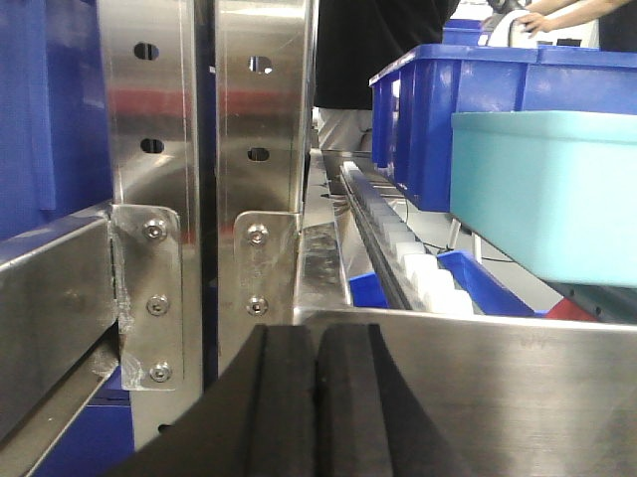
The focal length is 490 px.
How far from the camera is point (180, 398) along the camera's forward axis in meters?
0.336

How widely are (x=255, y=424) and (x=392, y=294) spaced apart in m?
0.237

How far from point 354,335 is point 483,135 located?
367mm

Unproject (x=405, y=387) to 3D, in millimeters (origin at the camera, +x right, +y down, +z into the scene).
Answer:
(18, 32, 92)

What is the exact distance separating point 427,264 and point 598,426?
0.160 meters

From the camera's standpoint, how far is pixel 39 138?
30.7 cm

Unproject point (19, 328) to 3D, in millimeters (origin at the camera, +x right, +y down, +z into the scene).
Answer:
(-132, 51, 228)

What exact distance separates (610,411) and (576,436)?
1.6 cm

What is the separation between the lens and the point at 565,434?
0.628ft

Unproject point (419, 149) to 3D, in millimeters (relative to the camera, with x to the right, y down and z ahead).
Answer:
(123, -74, 539)

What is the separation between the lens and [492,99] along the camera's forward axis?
0.503 meters

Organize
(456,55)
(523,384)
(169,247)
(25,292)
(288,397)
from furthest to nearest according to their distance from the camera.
(456,55), (169,247), (25,292), (523,384), (288,397)

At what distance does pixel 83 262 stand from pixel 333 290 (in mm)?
150

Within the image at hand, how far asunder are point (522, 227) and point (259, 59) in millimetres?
205

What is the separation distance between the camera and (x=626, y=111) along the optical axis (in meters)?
0.501

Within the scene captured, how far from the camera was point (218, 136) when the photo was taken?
275 mm

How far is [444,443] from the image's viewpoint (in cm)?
7.6

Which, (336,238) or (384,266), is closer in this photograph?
(336,238)

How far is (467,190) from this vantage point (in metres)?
0.477

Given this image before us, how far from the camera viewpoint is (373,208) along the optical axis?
1.932ft

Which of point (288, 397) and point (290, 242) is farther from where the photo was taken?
point (290, 242)

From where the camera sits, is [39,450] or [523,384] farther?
[39,450]

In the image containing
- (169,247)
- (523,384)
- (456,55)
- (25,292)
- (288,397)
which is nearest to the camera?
(288,397)
